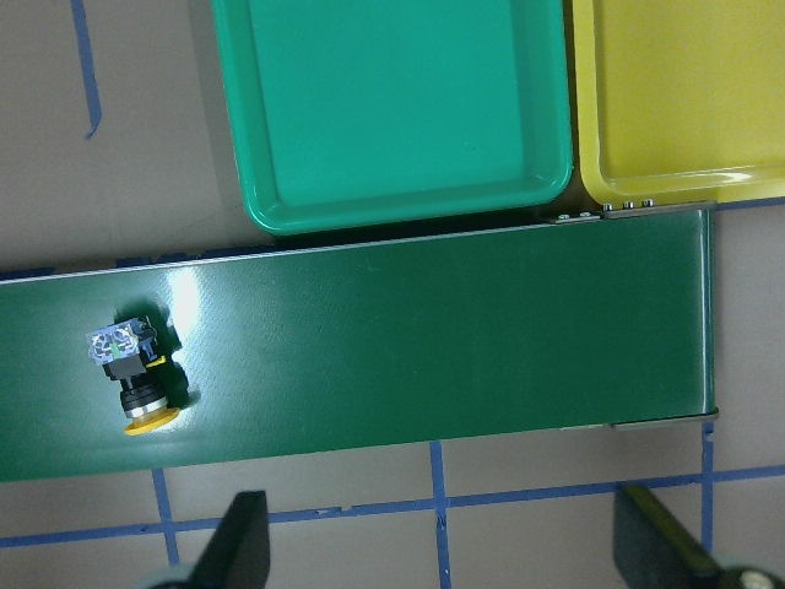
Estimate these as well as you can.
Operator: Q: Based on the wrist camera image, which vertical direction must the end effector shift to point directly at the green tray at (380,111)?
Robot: Up.
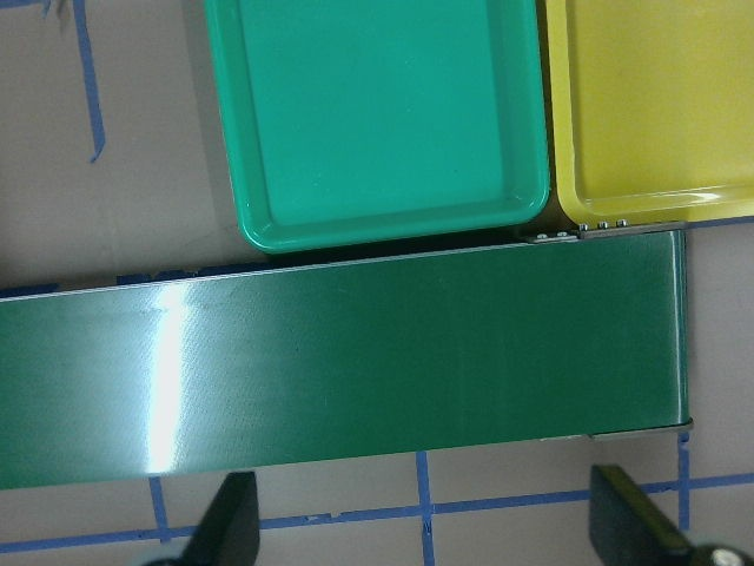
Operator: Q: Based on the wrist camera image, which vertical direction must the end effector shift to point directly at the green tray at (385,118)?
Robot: Up.
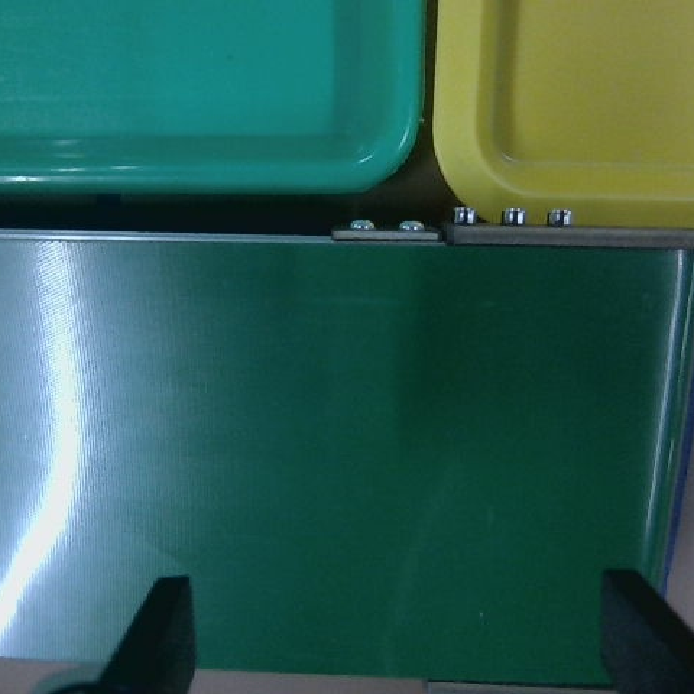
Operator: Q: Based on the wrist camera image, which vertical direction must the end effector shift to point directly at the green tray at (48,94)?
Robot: Up.
